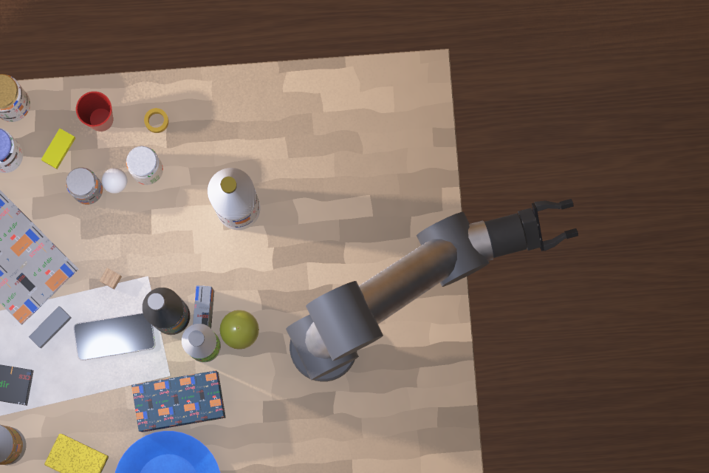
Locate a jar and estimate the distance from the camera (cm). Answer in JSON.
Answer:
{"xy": [84, 185], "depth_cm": 386.6}

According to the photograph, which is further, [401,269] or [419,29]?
[419,29]

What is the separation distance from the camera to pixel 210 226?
396.3 cm

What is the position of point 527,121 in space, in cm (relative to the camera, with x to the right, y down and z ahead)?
(41.7, -27.7, 476.2)

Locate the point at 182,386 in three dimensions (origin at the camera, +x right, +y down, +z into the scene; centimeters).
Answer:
(-33.6, 29.3, 385.5)

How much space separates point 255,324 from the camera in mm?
3884

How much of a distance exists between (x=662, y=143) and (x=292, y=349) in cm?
129.6

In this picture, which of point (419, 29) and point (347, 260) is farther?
point (419, 29)

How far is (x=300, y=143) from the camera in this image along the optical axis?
398.4 cm

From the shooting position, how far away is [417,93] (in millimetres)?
3997

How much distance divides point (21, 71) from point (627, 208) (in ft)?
4.91

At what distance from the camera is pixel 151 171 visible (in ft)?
12.69

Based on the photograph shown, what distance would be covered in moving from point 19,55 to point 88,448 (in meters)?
1.28

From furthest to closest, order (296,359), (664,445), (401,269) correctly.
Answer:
(664,445), (296,359), (401,269)

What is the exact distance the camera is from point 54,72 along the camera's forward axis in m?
4.78

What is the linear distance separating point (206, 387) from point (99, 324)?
10.24 inches

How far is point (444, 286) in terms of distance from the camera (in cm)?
380.8

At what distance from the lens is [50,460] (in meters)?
3.87
